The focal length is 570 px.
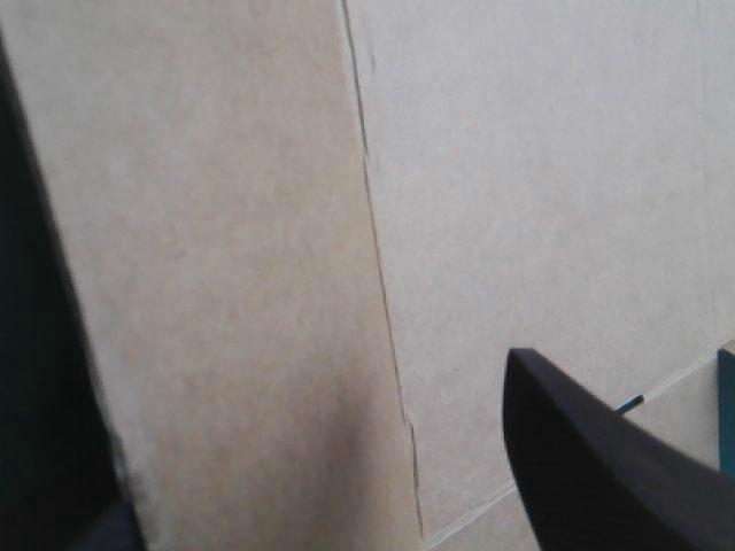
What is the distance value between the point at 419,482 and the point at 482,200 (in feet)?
0.303

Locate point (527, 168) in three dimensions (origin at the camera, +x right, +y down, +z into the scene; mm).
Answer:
(57, -27, 197)

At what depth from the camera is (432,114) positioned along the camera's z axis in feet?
0.567

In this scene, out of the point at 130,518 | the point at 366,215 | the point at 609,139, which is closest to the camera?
the point at 130,518

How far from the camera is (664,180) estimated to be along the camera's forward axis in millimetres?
242

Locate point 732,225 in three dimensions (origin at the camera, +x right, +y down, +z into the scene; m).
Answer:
(0.177, -0.010, 0.275)

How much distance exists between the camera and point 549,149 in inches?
7.96

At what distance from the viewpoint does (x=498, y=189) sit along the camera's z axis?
190 mm

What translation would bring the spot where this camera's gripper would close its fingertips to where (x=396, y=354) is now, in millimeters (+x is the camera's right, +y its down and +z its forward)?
(9, 1, 51)

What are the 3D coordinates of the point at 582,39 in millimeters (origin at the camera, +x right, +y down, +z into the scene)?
(80, -75, 208)

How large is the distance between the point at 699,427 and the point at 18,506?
0.289m

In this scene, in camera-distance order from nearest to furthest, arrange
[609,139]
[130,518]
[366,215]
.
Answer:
[130,518], [366,215], [609,139]

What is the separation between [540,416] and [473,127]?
108mm

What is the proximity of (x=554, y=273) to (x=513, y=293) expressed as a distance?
0.85 inches

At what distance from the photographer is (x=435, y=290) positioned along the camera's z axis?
17.8 centimetres

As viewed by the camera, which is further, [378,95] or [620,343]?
[620,343]

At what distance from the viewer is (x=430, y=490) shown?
182 mm

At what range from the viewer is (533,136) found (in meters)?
0.198

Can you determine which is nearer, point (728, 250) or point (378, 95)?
point (378, 95)

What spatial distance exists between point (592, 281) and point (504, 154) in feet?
0.221

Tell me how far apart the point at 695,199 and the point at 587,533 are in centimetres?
21.9

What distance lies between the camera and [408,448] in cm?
17.4

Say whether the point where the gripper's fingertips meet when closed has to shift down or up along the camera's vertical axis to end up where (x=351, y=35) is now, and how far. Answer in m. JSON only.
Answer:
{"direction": "up", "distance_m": 0.090}

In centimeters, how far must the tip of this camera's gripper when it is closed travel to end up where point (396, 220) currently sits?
6.3

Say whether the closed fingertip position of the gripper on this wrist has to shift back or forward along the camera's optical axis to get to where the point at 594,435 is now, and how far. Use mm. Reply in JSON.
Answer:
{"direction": "back", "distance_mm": 37}

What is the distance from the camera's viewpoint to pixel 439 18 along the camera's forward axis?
0.563 ft
